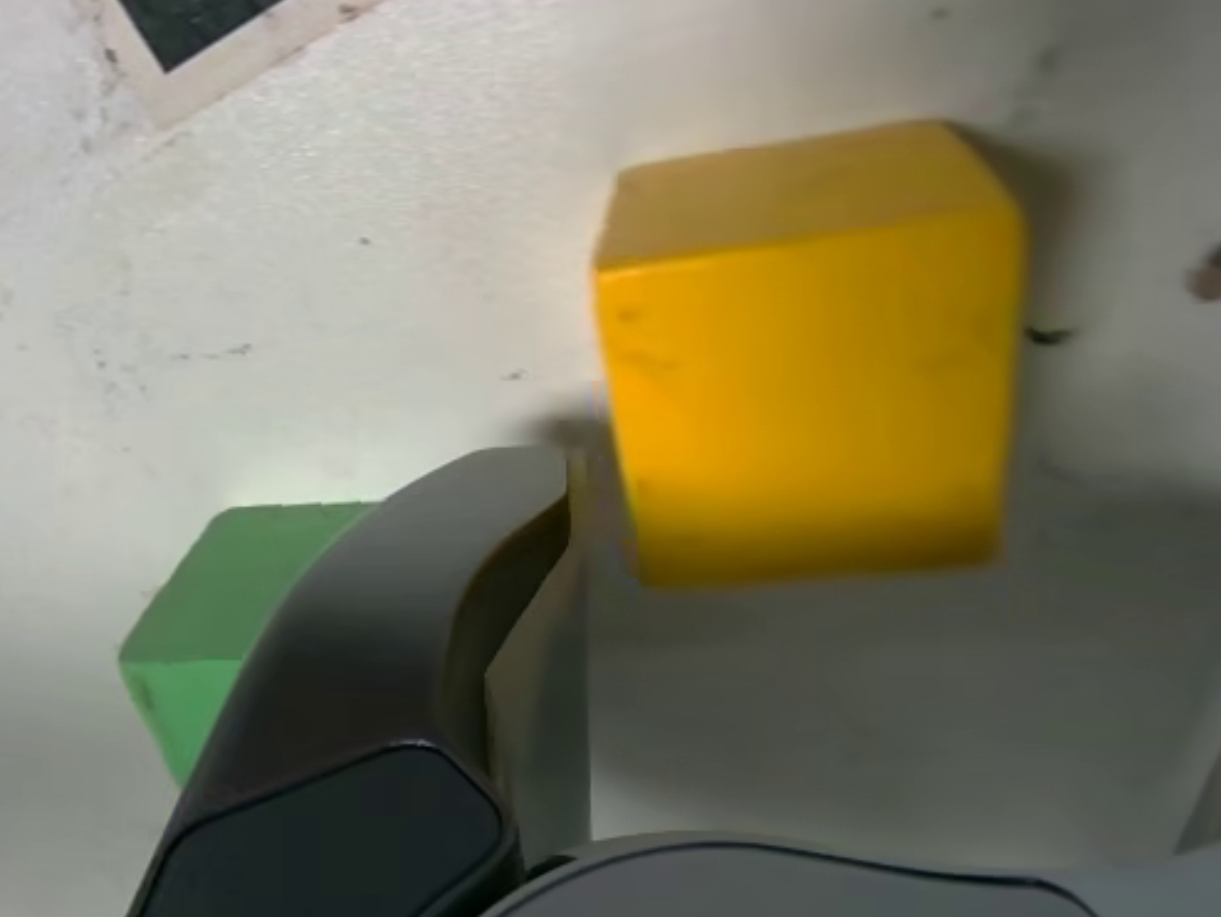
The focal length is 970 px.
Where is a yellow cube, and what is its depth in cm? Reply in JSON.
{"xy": [804, 357], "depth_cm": 10.0}
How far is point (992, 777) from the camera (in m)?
0.184
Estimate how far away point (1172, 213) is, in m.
0.121
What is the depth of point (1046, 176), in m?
0.120
